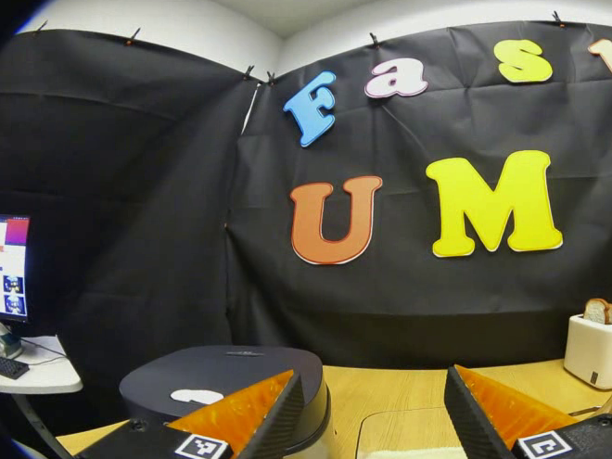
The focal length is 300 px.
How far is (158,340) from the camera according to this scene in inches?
32.74

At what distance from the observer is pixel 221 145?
110.9cm

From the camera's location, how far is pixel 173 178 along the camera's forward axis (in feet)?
3.184

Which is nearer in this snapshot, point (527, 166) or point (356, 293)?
point (527, 166)

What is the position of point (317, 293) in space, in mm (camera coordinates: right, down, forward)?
(29, 206, 821)

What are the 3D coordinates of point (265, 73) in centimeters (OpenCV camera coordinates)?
(-25.0, -86.8, 127.3)

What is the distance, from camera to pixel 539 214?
524 mm

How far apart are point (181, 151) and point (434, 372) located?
1.139 meters

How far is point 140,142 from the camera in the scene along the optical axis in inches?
34.66

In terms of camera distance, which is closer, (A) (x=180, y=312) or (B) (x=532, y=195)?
(B) (x=532, y=195)

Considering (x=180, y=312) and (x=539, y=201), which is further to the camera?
(x=180, y=312)

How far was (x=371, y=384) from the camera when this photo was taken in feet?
1.927

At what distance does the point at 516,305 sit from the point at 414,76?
84.3 centimetres

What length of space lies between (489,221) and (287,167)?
2.298ft

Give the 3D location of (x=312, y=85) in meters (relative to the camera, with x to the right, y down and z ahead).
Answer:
(-0.007, -0.649, 1.053)

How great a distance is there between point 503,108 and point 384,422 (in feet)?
2.924

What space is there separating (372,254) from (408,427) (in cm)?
50.5

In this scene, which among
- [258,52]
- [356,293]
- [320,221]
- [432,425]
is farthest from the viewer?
[258,52]

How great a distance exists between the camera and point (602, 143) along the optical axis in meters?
0.422

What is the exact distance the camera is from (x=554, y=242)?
494mm

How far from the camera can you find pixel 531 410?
0.066 m

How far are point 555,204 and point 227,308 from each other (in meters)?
1.086

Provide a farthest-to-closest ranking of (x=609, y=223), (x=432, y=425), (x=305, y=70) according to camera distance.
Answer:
(x=305, y=70), (x=609, y=223), (x=432, y=425)
